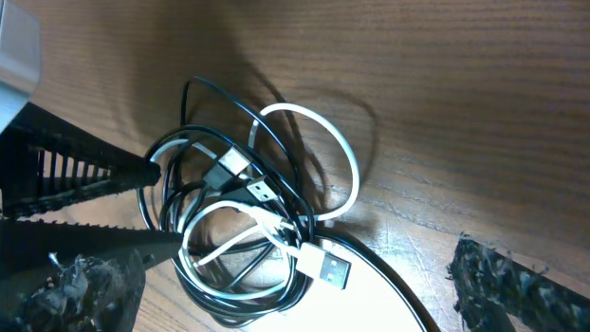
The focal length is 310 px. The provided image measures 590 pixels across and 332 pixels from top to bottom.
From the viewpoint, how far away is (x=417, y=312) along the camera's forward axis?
0.144m

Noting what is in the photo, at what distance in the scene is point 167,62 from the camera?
0.677 ft

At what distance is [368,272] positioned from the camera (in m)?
0.153

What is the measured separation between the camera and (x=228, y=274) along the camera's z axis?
0.188 metres

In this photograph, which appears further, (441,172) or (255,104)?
(255,104)

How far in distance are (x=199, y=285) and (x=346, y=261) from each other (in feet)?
0.291

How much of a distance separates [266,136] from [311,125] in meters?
0.028

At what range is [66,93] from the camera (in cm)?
25.5

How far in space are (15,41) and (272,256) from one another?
141mm

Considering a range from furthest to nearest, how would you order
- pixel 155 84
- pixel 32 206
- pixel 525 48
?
pixel 155 84, pixel 32 206, pixel 525 48

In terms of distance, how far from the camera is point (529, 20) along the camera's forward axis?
124mm

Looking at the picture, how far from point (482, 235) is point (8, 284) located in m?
0.173

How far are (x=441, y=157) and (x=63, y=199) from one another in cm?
19.5

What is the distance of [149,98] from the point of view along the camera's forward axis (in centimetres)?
21.4

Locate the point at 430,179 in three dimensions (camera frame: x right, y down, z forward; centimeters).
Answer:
(6.1, 0.6, 14.1)

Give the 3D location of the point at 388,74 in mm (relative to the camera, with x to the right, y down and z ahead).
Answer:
(44, -44, 147)

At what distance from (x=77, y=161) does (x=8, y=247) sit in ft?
0.223

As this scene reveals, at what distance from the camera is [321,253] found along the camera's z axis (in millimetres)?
151

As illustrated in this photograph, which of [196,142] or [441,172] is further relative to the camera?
[196,142]

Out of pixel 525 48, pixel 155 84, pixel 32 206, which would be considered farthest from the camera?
pixel 155 84

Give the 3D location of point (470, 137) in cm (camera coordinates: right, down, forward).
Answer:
(7.6, -1.3, 13.3)

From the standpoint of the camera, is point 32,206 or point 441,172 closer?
point 441,172

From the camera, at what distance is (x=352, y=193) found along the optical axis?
0.154 meters
